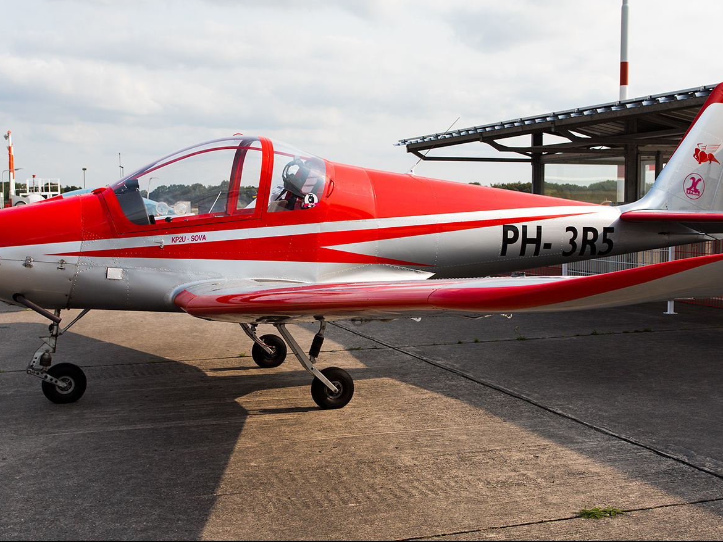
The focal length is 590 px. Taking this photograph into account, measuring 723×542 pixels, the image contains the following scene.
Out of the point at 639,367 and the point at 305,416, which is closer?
the point at 305,416

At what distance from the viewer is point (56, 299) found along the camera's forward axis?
14.5 ft

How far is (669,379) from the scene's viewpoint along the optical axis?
5.31 metres

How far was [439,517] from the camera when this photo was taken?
2.86 meters

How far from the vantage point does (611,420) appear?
4.25 meters

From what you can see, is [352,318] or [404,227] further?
[404,227]

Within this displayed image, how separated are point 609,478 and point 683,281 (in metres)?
1.47

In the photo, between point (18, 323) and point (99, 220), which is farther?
point (18, 323)

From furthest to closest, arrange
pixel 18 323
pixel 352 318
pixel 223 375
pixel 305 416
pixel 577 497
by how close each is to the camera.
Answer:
pixel 18 323 > pixel 223 375 > pixel 305 416 > pixel 352 318 > pixel 577 497

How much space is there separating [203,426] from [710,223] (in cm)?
534

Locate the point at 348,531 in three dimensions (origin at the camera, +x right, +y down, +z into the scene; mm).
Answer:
(-60, 1197, 2723)

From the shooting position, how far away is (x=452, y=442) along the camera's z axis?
3844 mm

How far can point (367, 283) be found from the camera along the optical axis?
3.99 meters

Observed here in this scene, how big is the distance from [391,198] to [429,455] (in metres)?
2.16

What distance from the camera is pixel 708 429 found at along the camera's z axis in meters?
4.03

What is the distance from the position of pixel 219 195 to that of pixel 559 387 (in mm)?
3220

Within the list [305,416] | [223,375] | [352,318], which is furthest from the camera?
[223,375]

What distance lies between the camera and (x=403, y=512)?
2.91m

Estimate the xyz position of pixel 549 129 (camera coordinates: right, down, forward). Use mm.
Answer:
(3743, -2829, 11924)

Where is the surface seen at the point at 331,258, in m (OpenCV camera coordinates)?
(-0.24, -0.10, 4.65)

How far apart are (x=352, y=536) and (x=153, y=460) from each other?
59.2 inches

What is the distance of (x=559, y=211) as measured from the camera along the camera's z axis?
5.62 m

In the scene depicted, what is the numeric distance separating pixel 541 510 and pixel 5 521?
2556mm
